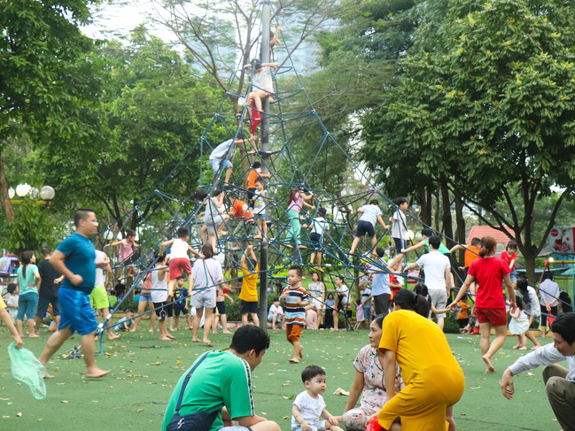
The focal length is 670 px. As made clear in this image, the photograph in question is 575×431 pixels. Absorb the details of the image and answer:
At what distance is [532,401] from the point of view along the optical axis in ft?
21.2

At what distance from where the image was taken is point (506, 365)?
912 cm

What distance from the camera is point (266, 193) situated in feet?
40.2

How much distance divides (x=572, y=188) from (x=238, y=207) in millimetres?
9570

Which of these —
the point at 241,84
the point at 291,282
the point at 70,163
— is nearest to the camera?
the point at 291,282

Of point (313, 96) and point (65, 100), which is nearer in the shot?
point (65, 100)

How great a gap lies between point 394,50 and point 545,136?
758 centimetres

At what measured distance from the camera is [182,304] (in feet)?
52.7

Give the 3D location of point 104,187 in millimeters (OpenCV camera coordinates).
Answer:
(-6707, -1042, 24650)

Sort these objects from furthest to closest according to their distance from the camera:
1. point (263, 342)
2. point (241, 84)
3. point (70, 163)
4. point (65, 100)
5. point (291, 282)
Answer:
1. point (70, 163)
2. point (241, 84)
3. point (65, 100)
4. point (291, 282)
5. point (263, 342)

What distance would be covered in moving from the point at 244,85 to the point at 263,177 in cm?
888

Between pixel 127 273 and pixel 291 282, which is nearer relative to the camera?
pixel 291 282

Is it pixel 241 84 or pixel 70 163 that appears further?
pixel 70 163

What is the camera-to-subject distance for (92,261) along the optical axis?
6.49 m

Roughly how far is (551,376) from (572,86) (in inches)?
468

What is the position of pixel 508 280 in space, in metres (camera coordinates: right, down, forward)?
(2.64, 0.77, 8.04)

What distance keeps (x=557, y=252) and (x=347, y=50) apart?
9873 millimetres

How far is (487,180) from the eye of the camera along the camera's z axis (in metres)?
16.6

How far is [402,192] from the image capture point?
63.9ft

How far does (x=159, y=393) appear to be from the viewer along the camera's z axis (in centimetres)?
658

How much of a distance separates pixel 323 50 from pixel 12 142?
52.3 ft

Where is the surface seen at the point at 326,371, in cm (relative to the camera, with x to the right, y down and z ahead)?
(47, 190, 817)

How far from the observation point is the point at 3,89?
15.2 m
